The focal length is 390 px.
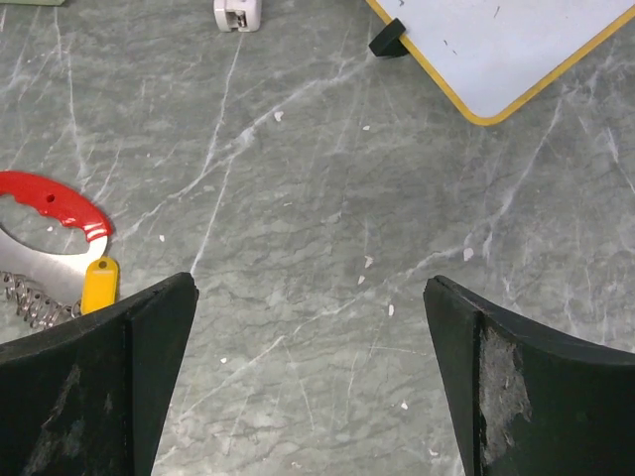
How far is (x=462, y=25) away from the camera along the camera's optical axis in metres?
0.303

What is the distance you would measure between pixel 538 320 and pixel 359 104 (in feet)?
0.734

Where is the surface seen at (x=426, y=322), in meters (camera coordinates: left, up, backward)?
(-0.075, -0.065, -0.289)

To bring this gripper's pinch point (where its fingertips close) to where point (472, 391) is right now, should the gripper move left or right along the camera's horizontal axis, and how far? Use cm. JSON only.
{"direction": "right", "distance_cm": 4.2}

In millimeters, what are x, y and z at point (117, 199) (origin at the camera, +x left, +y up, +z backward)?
(170, 29, -318)

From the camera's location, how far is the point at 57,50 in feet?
1.167

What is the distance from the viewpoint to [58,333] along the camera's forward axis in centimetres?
8.8

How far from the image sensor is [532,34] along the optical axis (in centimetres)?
28.4

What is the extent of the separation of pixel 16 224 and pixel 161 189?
12.0 cm

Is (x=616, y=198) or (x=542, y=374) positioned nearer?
(x=542, y=374)

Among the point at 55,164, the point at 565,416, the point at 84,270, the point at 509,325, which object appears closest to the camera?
the point at 565,416

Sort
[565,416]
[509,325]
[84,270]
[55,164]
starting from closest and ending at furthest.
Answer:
[565,416], [509,325], [84,270], [55,164]

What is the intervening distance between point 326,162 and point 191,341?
17.5 cm

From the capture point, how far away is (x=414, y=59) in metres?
0.347

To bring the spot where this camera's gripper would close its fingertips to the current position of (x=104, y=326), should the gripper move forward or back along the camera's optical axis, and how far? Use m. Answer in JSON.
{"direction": "back", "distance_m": 0.058}

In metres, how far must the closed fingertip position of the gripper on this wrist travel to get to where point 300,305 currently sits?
0.149

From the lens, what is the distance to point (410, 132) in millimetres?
329

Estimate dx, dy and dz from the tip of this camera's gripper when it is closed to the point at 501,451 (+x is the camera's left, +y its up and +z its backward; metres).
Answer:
(-0.043, -0.032, 0.063)

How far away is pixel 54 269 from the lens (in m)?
0.303

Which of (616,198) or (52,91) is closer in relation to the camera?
(616,198)

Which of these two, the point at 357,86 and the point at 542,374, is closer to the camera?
the point at 542,374

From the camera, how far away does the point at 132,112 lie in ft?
1.109

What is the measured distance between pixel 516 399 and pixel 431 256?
0.226 metres

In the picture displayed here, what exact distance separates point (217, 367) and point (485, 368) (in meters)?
0.231

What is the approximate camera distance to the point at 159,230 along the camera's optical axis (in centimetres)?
31.0

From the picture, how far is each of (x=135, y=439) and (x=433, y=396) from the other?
0.733 feet

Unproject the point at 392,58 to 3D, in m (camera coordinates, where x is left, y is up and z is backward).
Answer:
(-0.060, 0.159, -0.348)
